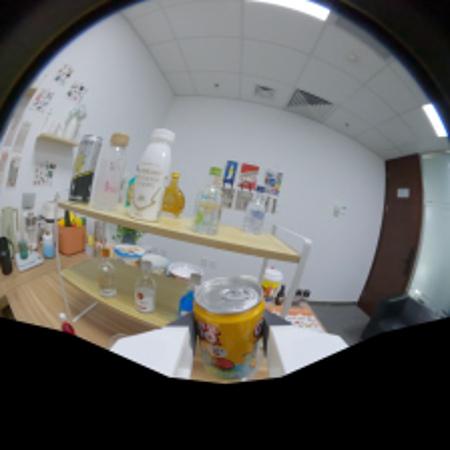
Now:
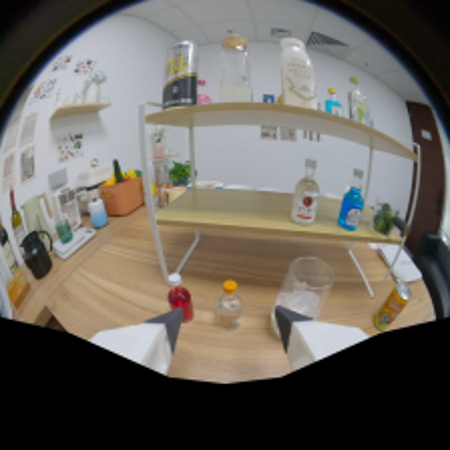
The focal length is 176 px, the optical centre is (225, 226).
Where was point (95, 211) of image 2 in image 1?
[45, 244]
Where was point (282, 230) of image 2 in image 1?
[121, 311]
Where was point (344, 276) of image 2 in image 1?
hidden
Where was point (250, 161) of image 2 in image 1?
hidden
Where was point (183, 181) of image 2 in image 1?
[131, 235]
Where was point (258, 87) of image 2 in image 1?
[225, 153]
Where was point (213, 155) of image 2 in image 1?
hidden
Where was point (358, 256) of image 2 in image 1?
hidden
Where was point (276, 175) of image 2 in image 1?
hidden
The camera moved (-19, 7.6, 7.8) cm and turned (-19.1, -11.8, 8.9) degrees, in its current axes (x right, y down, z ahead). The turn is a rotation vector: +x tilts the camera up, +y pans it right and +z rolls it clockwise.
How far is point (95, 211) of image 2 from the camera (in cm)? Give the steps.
Match in image 1: (45, 244)
Lens distortion: too large to triangulate
Depth by eye ≈ 55.4 cm
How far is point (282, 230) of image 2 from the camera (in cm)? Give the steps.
Match in image 1: (121, 311)
Lens distortion: too large to triangulate
Depth by eye ≈ 24.1 cm
